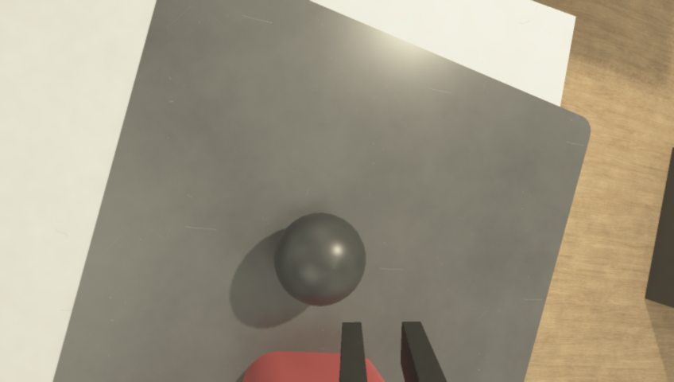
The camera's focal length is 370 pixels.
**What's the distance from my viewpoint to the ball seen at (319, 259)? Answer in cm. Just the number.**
24.0

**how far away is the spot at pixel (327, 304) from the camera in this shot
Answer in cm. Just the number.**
25.7

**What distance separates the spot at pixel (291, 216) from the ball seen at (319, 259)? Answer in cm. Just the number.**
6.8

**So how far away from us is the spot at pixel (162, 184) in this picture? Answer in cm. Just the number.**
27.0

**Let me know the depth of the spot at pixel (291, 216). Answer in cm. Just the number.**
29.8

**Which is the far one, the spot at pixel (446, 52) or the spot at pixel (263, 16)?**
spot at pixel (446, 52)

